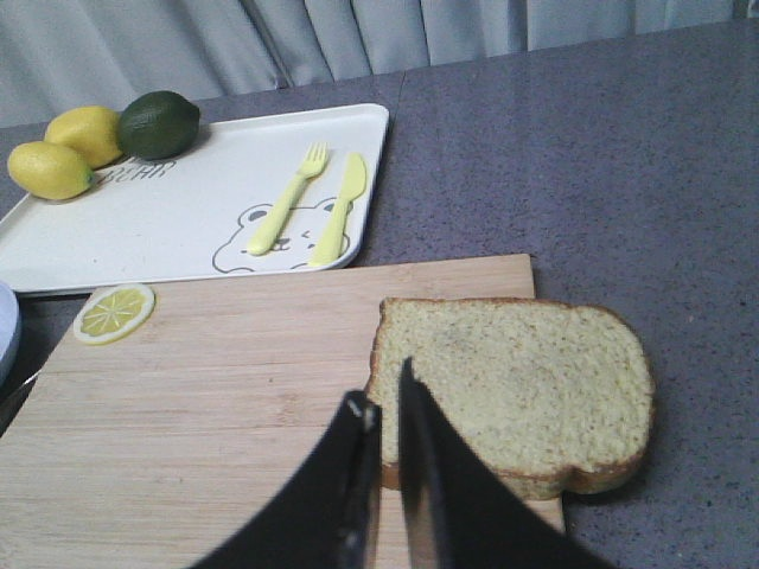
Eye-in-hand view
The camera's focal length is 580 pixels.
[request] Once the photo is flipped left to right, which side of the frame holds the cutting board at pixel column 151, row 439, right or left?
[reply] right
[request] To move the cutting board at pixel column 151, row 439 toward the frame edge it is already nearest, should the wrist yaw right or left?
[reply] right
